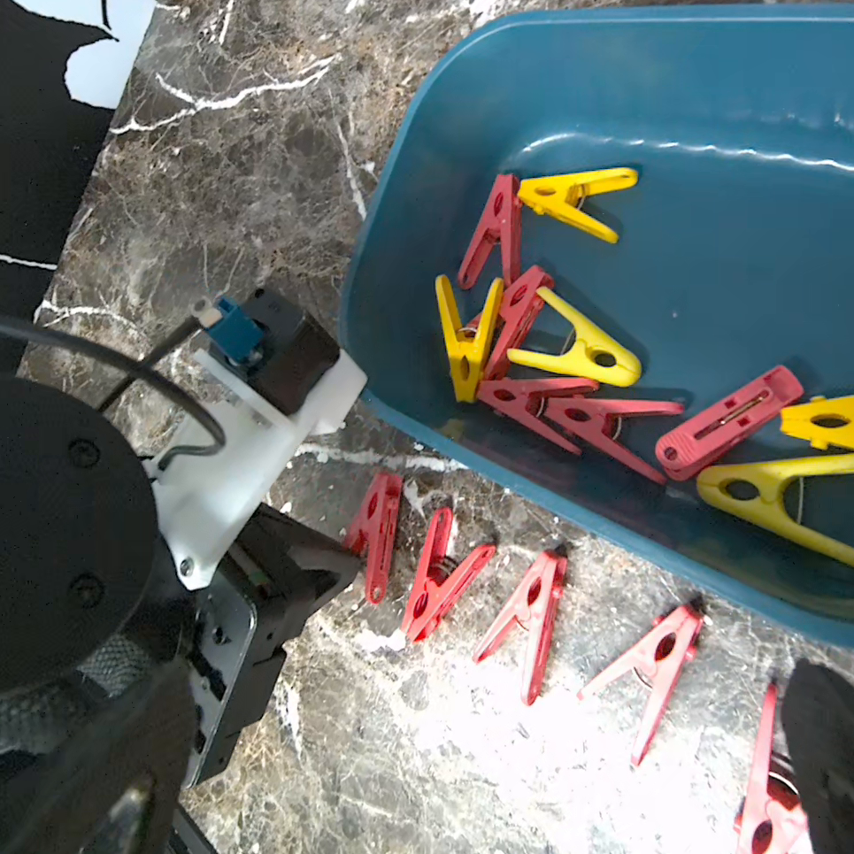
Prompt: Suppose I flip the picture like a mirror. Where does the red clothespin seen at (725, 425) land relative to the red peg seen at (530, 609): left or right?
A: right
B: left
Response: B

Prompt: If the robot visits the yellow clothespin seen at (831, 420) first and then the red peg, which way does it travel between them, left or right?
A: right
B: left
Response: B

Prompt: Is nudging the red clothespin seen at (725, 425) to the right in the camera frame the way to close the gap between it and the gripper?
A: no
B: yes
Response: A

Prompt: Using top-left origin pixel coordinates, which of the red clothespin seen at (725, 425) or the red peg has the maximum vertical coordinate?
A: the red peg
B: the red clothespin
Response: A

